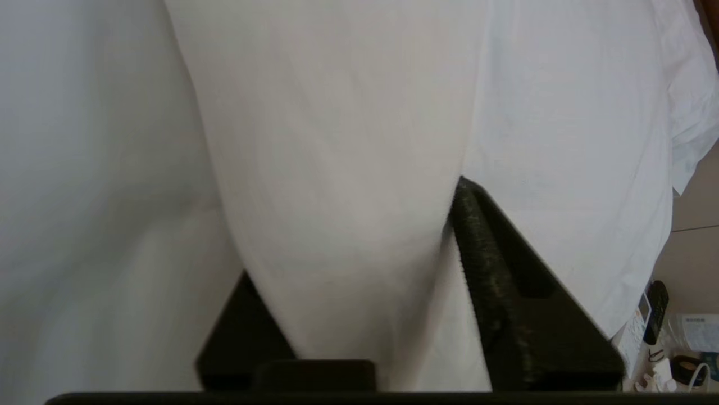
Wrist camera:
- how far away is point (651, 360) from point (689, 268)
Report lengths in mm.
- 233 millimeters.
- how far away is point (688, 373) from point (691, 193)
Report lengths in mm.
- 370 millimeters.
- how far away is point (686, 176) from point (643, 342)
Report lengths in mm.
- 348 millimeters.
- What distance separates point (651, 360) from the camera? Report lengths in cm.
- 70.4 centimeters.
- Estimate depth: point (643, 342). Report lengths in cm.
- 69.8 centimeters.
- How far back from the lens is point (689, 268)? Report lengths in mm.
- 778 millimeters.
